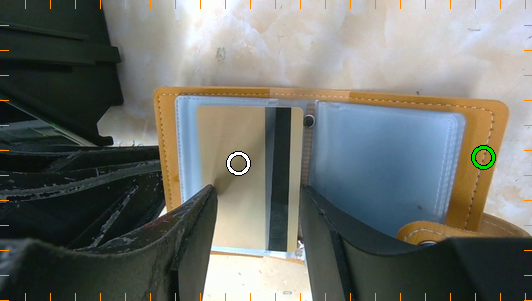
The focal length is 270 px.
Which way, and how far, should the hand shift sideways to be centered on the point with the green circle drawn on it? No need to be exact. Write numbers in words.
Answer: four inches to the right
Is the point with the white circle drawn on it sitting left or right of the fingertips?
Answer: left
